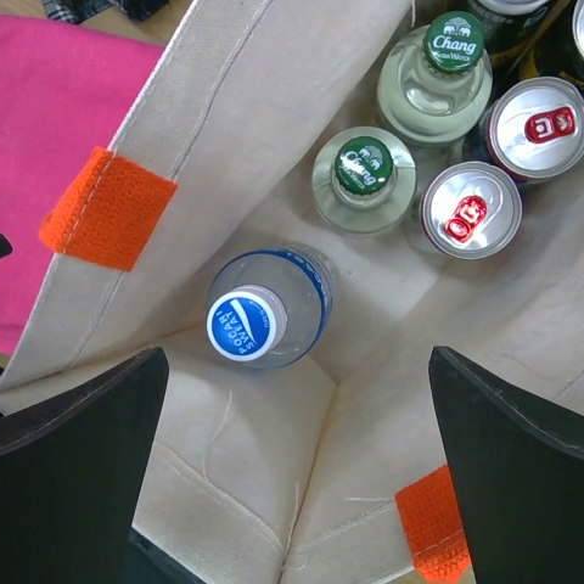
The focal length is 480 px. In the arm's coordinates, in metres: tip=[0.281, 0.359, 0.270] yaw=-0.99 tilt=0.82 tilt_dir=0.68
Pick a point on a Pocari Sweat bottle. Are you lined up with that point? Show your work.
Pocari Sweat bottle: at (269, 303)
Going straight down, the gripper lands at: (321, 323)
Gap right in the image ≈ -0.017 m
Gap up in the image ≈ 0.014 m
Image right, in the arm's axes = (cos(yaw), sin(yaw)) = (cos(-0.99), sin(-0.99)) = (0.549, -0.836)
Image up, in the arm's axes = (-sin(yaw), cos(yaw)) = (0.836, 0.549)
Move = gap right × image right + gap up × image up = -0.017 × (0.549, -0.836) + 0.014 × (0.836, 0.549) = (0.002, 0.022) m
New position = tip + move = (0.281, 0.359) + (0.002, 0.022) = (0.283, 0.381) m
Distance to move = √(0.002² + 0.022²) = 0.022 m
Lined up (within 0.02 m)? 0.022 ≥ 0.02, so no
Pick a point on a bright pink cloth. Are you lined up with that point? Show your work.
Bright pink cloth: at (23, 94)
Going straight down, the gripper lands at: (321, 323)
Gap right in the image ≈ -0.249 m
Gap up in the image ≈ 0.168 m
Image right, in the arm's axes = (cos(yaw), sin(yaw)) = (cos(-0.99), sin(-0.99)) = (0.549, -0.836)
Image up, in the arm's axes = (-sin(yaw), cos(yaw)) = (0.836, 0.549)
Move = gap right × image right + gap up × image up = -0.249 × (0.549, -0.836) + 0.168 × (0.836, 0.549) = (0.004, 0.300) m
New position = tip + move = (0.281, 0.359) + (0.004, 0.300) = (0.285, 0.659) m
Distance to move = √(0.004² + 0.300²) = 0.300 m
Lined up (within 0.02 m)? 0.300 ≥ 0.02, so no
